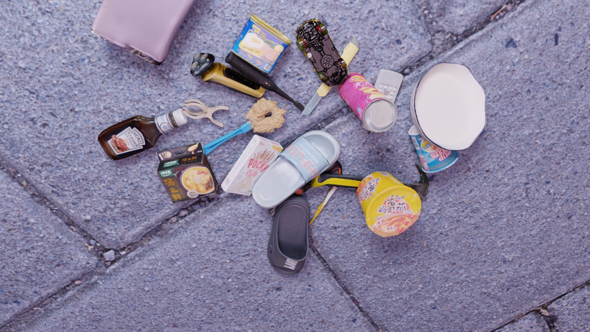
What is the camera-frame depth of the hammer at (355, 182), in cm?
108.8
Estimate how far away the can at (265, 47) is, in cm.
90.0
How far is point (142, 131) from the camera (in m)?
0.94
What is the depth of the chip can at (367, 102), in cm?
90.2
